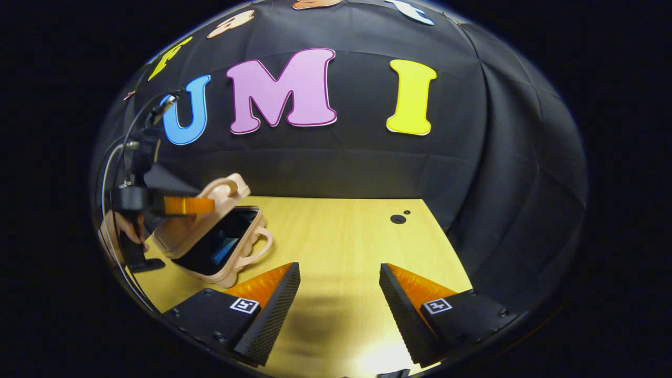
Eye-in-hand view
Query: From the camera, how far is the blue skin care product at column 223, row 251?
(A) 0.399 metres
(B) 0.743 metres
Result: (A)
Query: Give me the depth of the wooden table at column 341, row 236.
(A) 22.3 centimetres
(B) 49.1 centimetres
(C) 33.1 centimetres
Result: (B)
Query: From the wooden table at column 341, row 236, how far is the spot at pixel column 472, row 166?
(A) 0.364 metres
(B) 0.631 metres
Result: (B)
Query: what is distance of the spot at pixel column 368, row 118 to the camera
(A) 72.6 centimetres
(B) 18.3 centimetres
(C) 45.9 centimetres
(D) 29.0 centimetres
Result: (C)
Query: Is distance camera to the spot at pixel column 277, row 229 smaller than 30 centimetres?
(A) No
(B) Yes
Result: (A)
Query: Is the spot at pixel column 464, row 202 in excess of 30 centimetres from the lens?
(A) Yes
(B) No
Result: (A)
